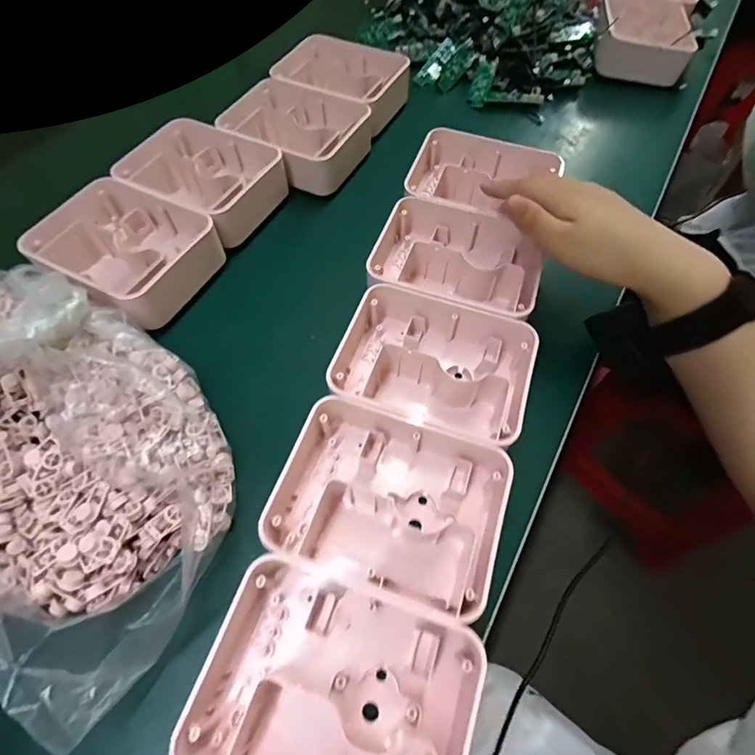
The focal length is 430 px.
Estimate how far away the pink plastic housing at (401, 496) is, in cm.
26.8
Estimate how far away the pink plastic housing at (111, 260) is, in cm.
35.7
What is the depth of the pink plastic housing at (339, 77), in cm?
47.1
